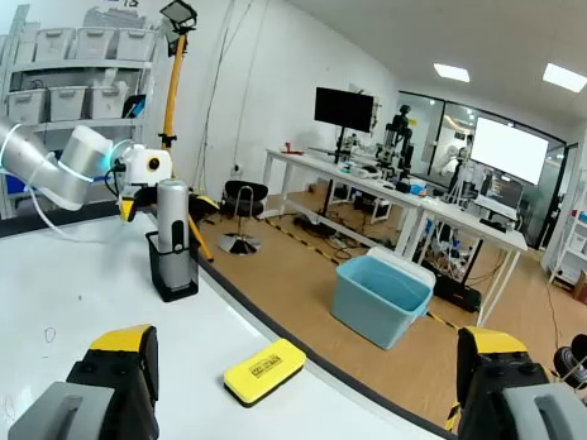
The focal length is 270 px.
Estimate the distance from the camera to the yellow eraser seen at (x=263, y=371). Answer in a sentence. The estimated depth of the yellow eraser seen at (x=263, y=371) from the camera is 0.3 m.
Depth-wise, the spot at pixel (x=230, y=39) or the spot at pixel (x=308, y=92): which comes first? Answer in a sentence. When the spot at pixel (x=230, y=39) and the spot at pixel (x=308, y=92) are compared by distance to the camera, the closer is the spot at pixel (x=230, y=39).
What's the camera depth reading for the spot at pixel (x=496, y=119)? Answer in a sentence. The spot at pixel (x=496, y=119) has a depth from the camera of 3.9 m.
In terms of distance from the camera, does the spot at pixel (x=359, y=135) exceed the spot at pixel (x=401, y=254)? Yes or no? Yes.
distance the spot at pixel (x=230, y=39) and the spot at pixel (x=496, y=119)
Answer in a sentence. The spot at pixel (x=230, y=39) and the spot at pixel (x=496, y=119) sit about 5.0 m from each other.
Guess how far the spot at pixel (x=526, y=148) is from the lens. Answer in a sentence. The spot at pixel (x=526, y=148) lies at roughly 1.3 m from the camera.
For the log: distance between the yellow eraser seen at (x=263, y=371) and the spot at pixel (x=401, y=254)? Answer in a sentence. The 3D distance between the yellow eraser seen at (x=263, y=371) and the spot at pixel (x=401, y=254) comes to 1.8 m.
